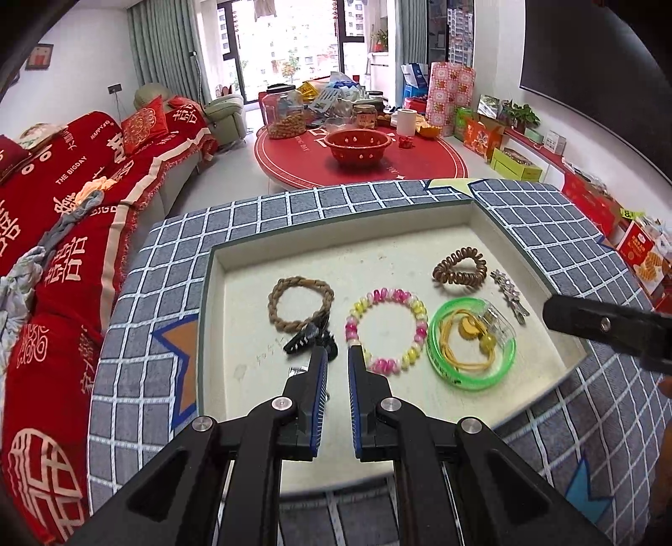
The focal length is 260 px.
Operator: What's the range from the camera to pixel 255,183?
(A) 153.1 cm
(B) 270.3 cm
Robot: (A) 153.1 cm
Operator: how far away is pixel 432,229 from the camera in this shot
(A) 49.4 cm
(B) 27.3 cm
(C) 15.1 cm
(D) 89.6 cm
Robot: (B) 27.3 cm
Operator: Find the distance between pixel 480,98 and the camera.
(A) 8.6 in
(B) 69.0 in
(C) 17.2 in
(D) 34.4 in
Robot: (B) 69.0 in
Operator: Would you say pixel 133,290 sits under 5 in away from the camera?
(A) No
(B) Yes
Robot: (A) No
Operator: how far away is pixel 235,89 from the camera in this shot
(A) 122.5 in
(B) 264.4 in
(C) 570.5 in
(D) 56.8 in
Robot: (A) 122.5 in
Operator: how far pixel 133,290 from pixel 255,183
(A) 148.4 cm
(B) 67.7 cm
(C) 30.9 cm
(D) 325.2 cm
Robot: (A) 148.4 cm
